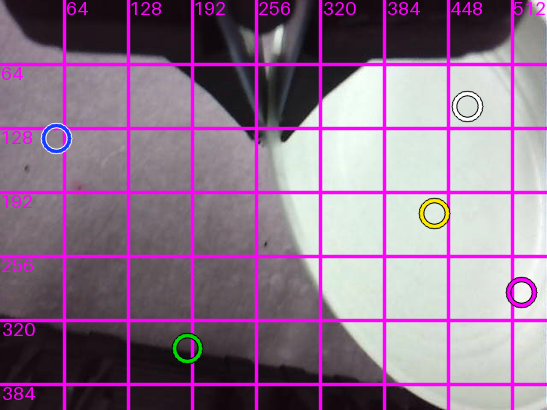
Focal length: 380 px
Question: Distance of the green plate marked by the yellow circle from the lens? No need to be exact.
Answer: 7 inches.

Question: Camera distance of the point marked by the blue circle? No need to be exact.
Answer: 12 inches.

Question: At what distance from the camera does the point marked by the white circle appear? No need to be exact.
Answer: 8 inches.

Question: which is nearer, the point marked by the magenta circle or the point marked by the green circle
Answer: The point marked by the magenta circle.

